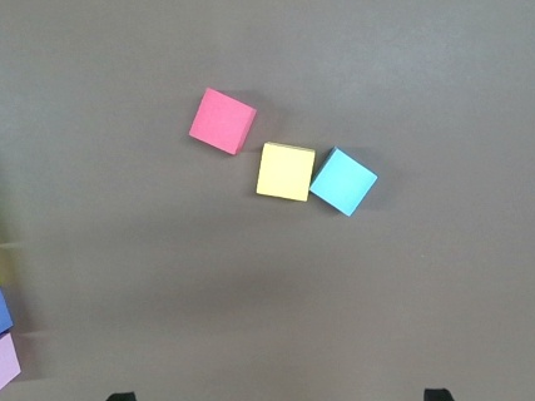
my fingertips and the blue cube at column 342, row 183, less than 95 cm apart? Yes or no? Yes
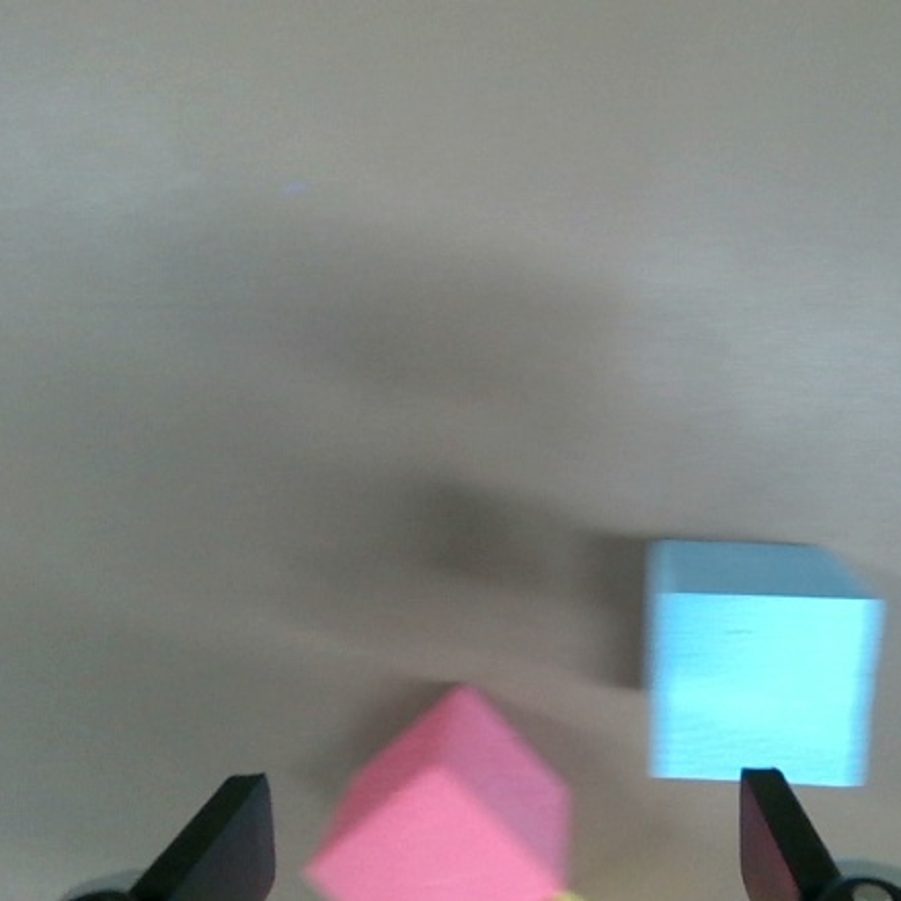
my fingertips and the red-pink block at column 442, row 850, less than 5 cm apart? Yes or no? No
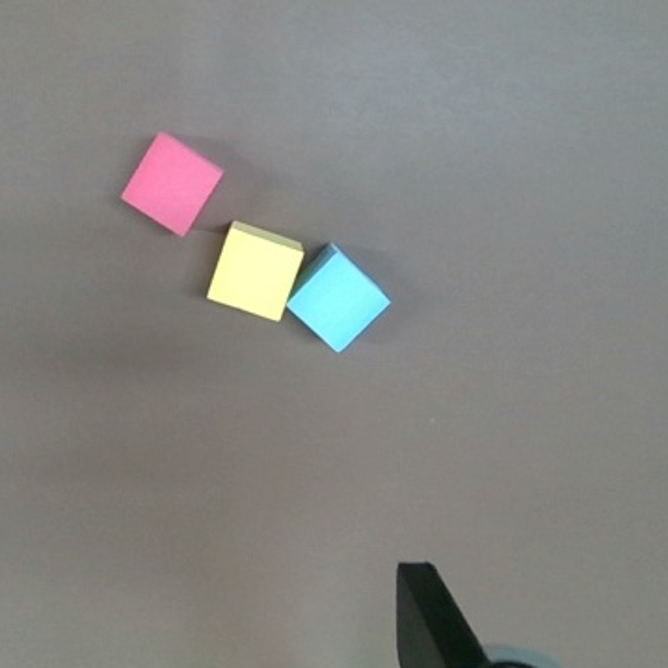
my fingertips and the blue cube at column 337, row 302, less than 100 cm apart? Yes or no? Yes
